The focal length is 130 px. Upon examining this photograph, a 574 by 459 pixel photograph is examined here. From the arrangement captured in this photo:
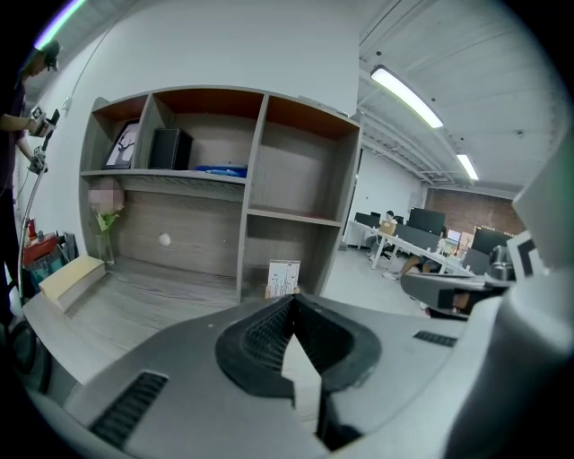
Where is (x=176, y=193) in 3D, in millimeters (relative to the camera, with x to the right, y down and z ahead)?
(-348, -113, 344)

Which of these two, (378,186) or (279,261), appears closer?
(279,261)

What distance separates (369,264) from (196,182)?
10.502 ft

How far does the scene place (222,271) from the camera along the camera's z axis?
0.458m

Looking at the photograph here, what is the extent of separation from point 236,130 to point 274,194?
23.9cm

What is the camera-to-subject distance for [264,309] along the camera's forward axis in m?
0.079

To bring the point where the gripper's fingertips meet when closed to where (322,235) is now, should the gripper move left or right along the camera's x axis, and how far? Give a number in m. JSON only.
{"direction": "right", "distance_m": 0.107}

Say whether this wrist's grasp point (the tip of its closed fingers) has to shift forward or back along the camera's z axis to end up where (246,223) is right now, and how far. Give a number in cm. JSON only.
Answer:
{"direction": "forward", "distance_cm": 19.4}

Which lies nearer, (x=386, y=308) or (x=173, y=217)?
(x=173, y=217)

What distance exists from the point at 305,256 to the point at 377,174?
3891mm

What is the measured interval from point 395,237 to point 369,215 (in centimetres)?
86.5

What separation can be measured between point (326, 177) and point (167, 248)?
2.056ft

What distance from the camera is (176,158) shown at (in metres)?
0.274

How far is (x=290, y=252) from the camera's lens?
491mm

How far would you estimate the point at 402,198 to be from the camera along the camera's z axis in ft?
11.256

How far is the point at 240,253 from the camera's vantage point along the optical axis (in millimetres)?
315

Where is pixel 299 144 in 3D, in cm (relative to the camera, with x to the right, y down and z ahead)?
(3.4, -27.2, 39.2)

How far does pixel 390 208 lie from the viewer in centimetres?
345.0

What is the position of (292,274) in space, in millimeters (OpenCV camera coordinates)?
(13, 136, 393)

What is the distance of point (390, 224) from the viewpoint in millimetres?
2108

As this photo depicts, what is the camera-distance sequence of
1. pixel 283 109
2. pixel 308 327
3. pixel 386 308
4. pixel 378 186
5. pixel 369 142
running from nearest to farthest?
1. pixel 308 327
2. pixel 283 109
3. pixel 386 308
4. pixel 369 142
5. pixel 378 186

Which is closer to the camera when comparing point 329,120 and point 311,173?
point 329,120

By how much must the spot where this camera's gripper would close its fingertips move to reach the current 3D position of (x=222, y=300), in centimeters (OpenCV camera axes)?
(-20.1, 15.7, 24.0)

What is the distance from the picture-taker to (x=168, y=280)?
0.350m

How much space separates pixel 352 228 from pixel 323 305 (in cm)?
370.0

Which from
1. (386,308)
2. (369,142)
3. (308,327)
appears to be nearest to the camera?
(308,327)

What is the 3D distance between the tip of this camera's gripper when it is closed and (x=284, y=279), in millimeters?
293
